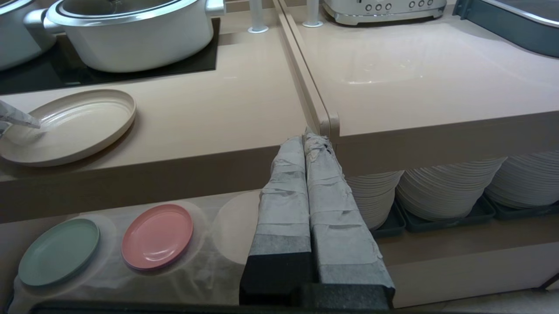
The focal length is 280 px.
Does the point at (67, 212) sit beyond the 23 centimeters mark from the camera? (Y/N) Y
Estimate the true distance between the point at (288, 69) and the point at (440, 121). 29.5 centimeters
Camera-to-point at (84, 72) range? 61.3 centimeters
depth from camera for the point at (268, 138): 40.8 centimeters
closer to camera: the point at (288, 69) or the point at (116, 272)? the point at (288, 69)
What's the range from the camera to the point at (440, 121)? 40.9 centimeters
